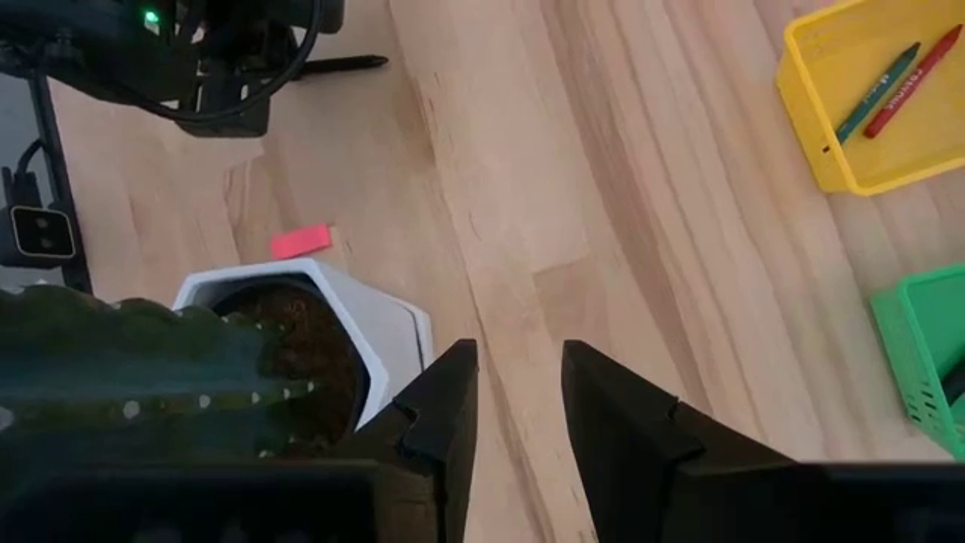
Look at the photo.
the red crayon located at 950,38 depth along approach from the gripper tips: 25.8 centimeters
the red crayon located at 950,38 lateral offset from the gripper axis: Right: 29.8 centimeters
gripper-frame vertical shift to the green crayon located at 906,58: Up: 7.7 centimeters
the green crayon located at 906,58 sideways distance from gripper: Right: 27.3 centimeters
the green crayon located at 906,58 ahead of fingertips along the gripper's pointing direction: 25.7 centimeters
